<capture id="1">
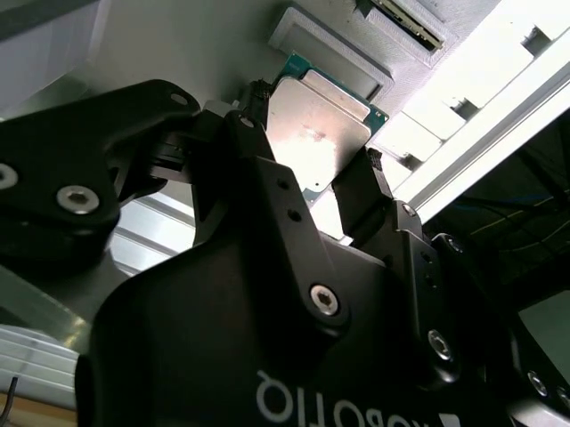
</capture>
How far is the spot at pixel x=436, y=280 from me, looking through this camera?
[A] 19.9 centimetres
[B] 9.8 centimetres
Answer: B
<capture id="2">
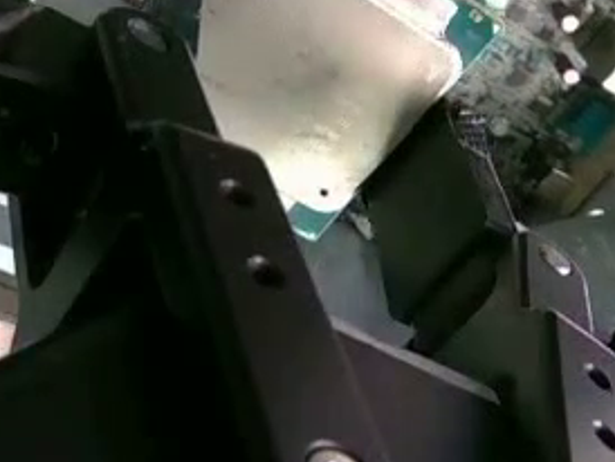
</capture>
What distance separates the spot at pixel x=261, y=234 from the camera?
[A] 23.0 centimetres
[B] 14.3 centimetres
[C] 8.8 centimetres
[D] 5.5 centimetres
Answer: C
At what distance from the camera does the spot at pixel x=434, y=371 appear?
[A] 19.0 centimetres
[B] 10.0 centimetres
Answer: B
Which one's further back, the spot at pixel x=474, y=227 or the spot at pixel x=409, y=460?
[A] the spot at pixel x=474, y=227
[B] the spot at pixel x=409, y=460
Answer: A
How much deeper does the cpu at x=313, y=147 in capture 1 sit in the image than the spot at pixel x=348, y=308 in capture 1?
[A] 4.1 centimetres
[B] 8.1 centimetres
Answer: B
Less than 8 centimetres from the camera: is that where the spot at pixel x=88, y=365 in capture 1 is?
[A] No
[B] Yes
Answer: B
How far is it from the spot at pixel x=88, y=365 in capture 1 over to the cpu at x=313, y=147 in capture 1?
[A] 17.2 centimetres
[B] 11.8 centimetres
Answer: B
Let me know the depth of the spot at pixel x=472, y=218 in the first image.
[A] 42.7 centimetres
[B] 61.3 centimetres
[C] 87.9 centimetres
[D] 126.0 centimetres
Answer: D
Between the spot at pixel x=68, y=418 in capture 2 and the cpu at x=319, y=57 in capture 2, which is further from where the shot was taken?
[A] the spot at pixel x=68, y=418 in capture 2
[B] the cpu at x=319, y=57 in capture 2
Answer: B
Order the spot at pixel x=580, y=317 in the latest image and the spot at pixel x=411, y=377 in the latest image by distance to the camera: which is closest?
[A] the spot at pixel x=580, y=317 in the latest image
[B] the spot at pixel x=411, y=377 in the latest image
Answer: B
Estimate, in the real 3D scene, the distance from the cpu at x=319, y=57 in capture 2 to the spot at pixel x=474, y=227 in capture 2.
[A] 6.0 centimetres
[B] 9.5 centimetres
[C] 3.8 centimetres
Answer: C
